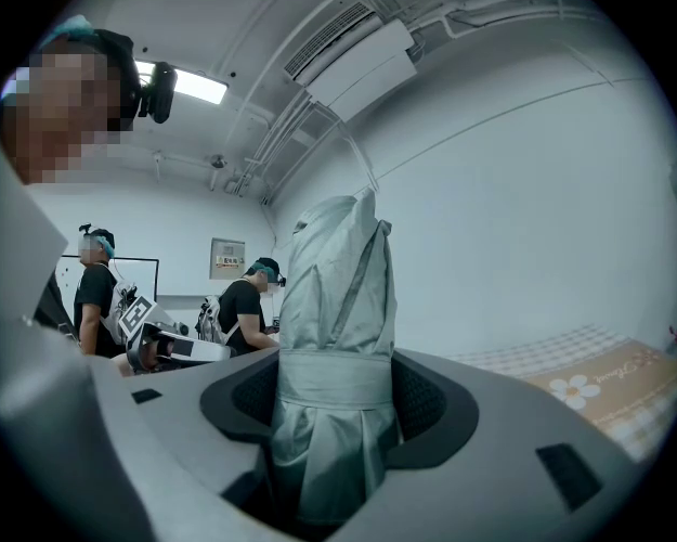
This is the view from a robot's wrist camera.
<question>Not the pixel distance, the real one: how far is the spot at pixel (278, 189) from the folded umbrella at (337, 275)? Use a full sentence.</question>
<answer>The vector from the spot at pixel (278, 189) to the folded umbrella at (337, 275) has a length of 2.71 meters.</answer>
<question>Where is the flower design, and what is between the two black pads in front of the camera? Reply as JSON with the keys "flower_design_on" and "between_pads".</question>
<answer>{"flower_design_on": "checked cloth", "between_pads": "folded umbrella"}</answer>
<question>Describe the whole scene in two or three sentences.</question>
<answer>A pale grey-green folded umbrella stands in the foreground in a white-walled room, with a checked cloth with a flower design off to the right. Three people wearing dark caps are on the left, and two of them farther back have backpacks. An air conditioning unit and pipes run along the ceiling.</answer>
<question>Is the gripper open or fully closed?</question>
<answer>The gripper is partly open, with its jaws apart around an object.</answer>
